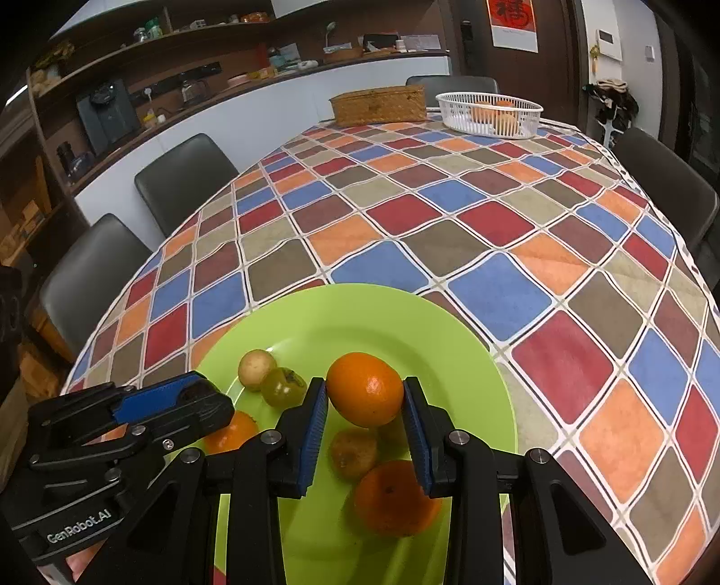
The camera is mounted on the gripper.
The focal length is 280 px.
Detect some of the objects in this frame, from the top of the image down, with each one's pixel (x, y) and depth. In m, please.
1. gray chair: [433, 85]; 0.756 m
2. brown wicker basket: [402, 103]; 0.569 m
3. white plastic basket: [488, 114]; 0.428 m
4. gray chair: [176, 183]; 0.735 m
5. green plate: [323, 542]; 0.111 m

